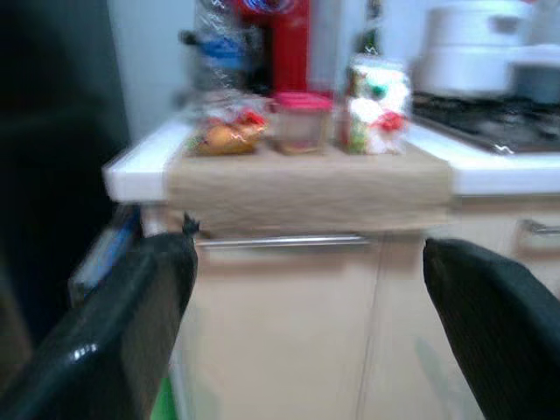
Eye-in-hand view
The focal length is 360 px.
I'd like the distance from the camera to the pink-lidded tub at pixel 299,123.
40.0 cm

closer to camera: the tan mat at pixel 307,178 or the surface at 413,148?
the tan mat at pixel 307,178

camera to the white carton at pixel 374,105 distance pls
41.2 cm

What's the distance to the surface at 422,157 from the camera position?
41.1 cm

